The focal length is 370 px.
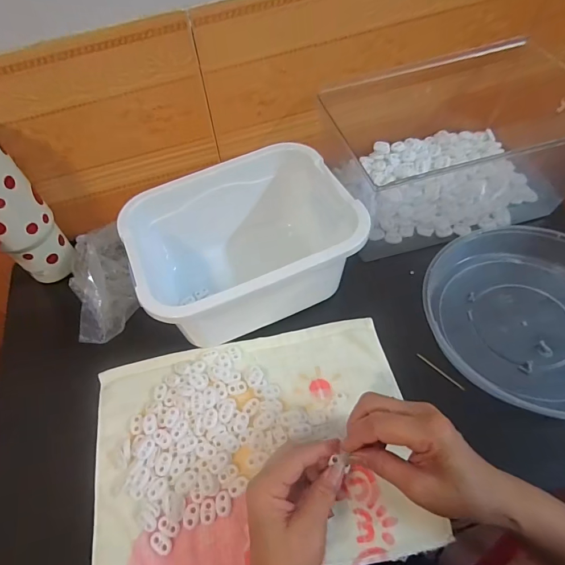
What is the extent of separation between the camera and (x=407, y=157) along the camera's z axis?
583 millimetres

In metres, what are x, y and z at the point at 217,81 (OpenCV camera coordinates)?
(-0.084, -0.251, 0.478)

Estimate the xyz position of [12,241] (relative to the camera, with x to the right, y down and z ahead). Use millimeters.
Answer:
(-342, -51, 443)

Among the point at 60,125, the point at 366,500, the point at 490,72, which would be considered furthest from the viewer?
the point at 490,72

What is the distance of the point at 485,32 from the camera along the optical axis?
1.813 feet

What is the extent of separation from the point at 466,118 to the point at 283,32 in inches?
13.45

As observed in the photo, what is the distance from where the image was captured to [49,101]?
43.3 centimetres

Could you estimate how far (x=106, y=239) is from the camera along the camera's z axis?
1.458 feet

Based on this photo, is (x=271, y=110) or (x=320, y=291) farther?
(x=271, y=110)

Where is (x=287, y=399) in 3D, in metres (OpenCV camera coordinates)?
(0.004, 0.130, 0.404)

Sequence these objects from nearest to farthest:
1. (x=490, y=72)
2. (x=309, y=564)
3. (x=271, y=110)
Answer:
(x=309, y=564) → (x=271, y=110) → (x=490, y=72)

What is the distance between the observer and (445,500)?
0.269m

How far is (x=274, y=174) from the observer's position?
1.620 ft

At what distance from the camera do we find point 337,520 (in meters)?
0.337

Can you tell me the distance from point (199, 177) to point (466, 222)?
369 millimetres

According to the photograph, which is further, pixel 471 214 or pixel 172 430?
pixel 471 214

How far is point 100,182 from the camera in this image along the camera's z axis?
53.2cm

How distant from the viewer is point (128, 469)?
0.363m

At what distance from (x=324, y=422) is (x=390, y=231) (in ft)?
0.923

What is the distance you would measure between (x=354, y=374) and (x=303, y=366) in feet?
0.190

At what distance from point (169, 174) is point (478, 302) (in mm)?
463

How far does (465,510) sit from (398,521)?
8.9 cm
